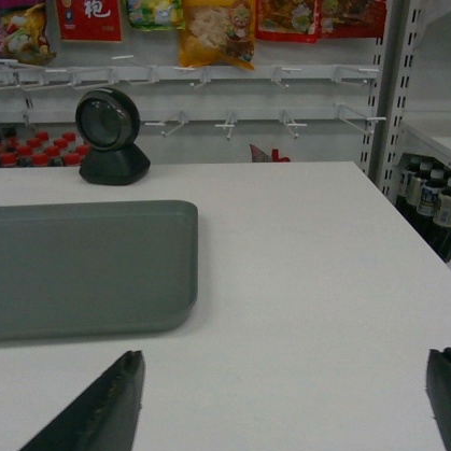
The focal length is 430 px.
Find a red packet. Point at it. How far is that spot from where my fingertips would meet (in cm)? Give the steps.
Where the fingertips would meet: pixel (282, 363), depth ≈ 10.1 cm
Red packet: pixel (87, 20), depth ≈ 97.4 cm
Ahead = object depth − fingertip depth = 97.4 − 10.1 = 87.3 cm
Right of the fingertips ≈ -36.5 cm
Down from the fingertips ≈ -58.0 cm
Distance = √(ahead² + right² + down²) = √(87.3² + (-36.5)² + (-58.0)²) = 111.0 cm
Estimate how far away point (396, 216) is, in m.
0.56
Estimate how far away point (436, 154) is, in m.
0.93
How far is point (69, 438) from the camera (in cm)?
7.0
